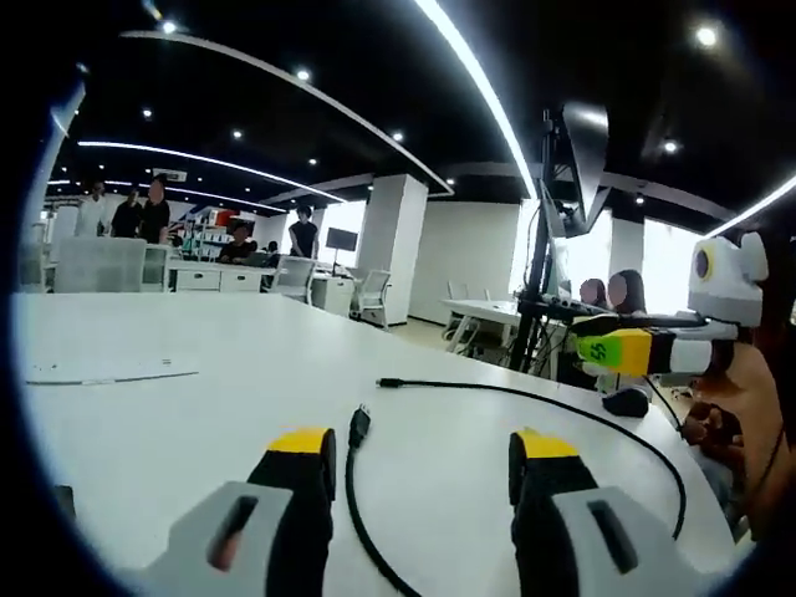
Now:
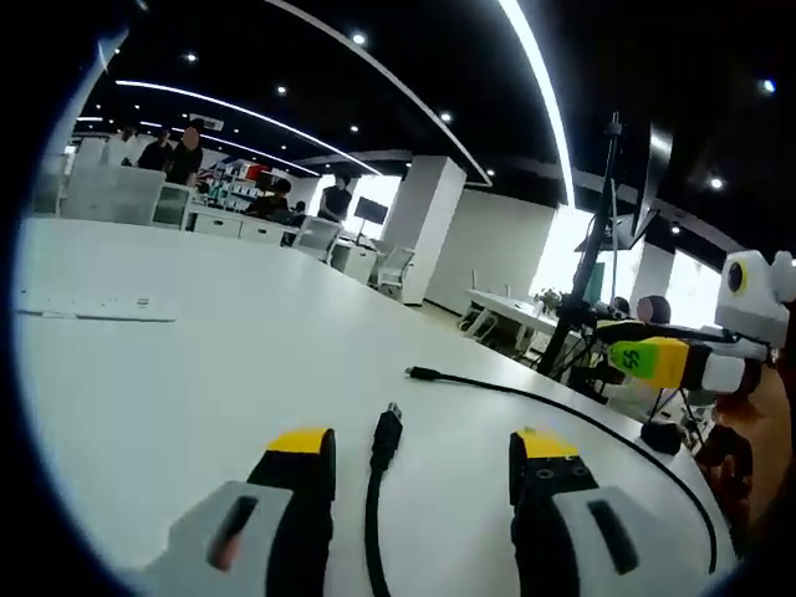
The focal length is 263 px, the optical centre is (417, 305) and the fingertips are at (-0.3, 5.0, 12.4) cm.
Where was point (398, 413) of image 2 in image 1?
[366, 410]
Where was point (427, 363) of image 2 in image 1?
[394, 375]
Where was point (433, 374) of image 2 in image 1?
[397, 382]
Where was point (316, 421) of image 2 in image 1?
[314, 427]
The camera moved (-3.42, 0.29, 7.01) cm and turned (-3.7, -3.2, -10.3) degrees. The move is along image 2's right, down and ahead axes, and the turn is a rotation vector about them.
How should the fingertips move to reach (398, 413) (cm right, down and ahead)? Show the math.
Match in image 1: (366, 410)
Lens distortion: too large to triangulate
Depth: about 16.5 cm
Right of the camera: about -1.3 cm
Down from the camera: about 7.2 cm
From the fingertips = (right, down, depth) - fingertips = (-1.3, 7.2, 16.5) - (-0.3, 5.0, 12.4) = (-1.0, 2.2, 4.1) cm
Between the fingers? no
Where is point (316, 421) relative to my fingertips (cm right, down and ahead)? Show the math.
Match in image 1: (314, 427)
Lens distortion: too large to triangulate
Depth: about 14.5 cm
Right of the camera: about -6.4 cm
Down from the camera: about 7.3 cm
From the fingertips = (right, down, depth) - fingertips = (-6.4, 7.3, 14.5) - (-0.3, 5.0, 12.4) = (-6.1, 2.3, 2.1) cm
Between the fingers? no
